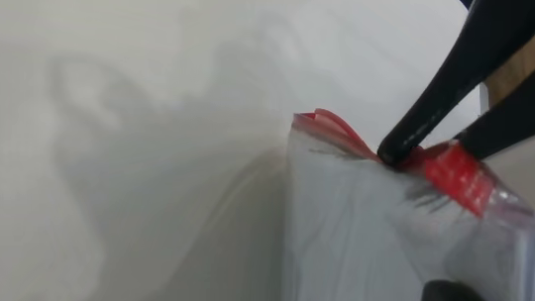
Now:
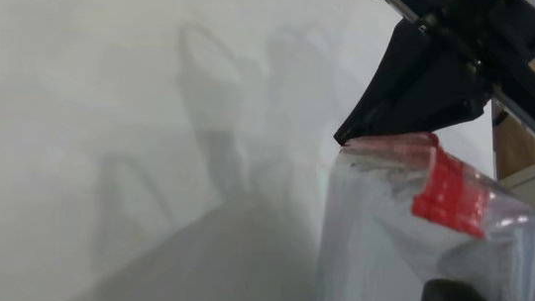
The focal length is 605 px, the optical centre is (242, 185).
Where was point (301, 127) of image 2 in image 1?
[263, 90]
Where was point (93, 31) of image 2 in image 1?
[10, 0]
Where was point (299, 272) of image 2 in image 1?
[267, 253]
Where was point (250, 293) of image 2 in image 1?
[211, 283]
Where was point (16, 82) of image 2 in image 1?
out of view
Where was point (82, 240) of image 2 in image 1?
[8, 247]
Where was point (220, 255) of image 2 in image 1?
[175, 245]
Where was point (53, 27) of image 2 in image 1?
out of view
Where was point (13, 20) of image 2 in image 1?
out of view
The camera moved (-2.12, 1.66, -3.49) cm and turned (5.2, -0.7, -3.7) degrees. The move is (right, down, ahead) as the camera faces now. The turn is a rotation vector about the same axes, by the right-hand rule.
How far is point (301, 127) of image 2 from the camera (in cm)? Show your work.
In image 1: (263, 90)
Lens distortion: small
Without the rotation = (263, 90) rotated by (-5.2, 0.7, 3.7) degrees = (274, 147)
Disparity in x = 274 - 301 = -27 px
Pixels from centre = 274 - 242 = 32 px
Depth = (focal length * move right - pixels from centre * move ahead) / disparity = (605 * (-2.12) - 32 * (-3.49)) / (-27) = (-1282.6 - (-111.68)) / (-27) = -1170.92 / (-27) = 43.4 cm
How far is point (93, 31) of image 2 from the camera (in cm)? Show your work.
In image 1: (10, 0)
Lens distortion: small
Without the rotation = (10, 0) rotated by (-5.2, 0.7, 3.7) degrees = (34, 45)
Disparity in x = 34 - 93 = -59 px
Pixels from centre = 34 - 242 = -208 px
Depth = (focal length * move right - pixels from centre * move ahead) / disparity = (605 * (-2.12) - (-208) * (-3.49)) / (-59) = (-1282.6 - 725.92) / (-59) = -2008.52 / (-59) = 34.0 cm
